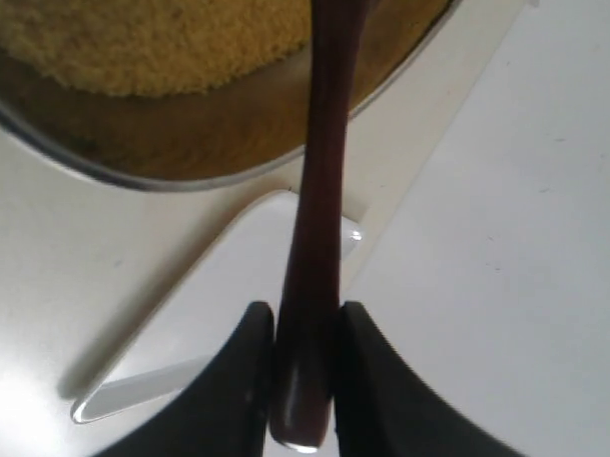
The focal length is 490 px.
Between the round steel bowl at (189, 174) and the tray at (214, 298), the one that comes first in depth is the round steel bowl.
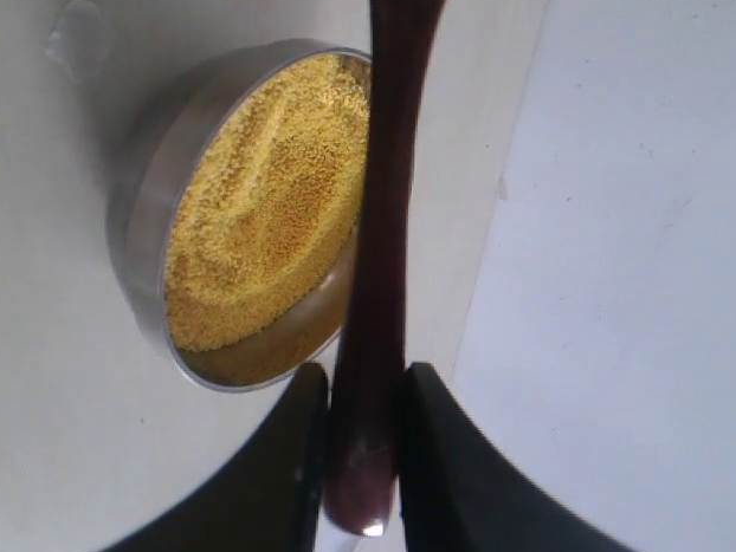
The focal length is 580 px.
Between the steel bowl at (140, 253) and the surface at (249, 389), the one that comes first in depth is the steel bowl at (140, 253).
